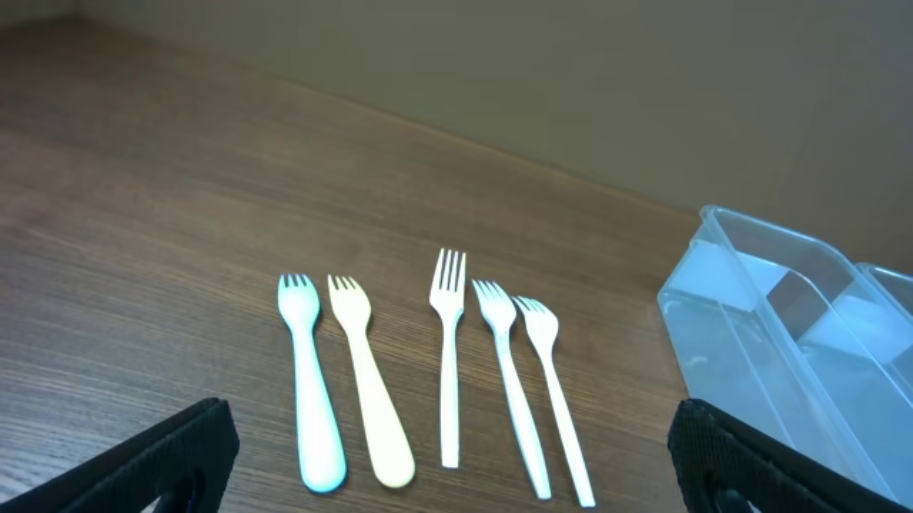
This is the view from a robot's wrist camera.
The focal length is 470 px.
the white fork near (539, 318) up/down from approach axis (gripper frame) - 4.9 inches down
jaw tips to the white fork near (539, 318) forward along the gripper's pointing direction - 8.9 inches
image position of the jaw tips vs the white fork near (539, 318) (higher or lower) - lower
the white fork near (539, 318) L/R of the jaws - right
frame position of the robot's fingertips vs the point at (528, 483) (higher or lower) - higher
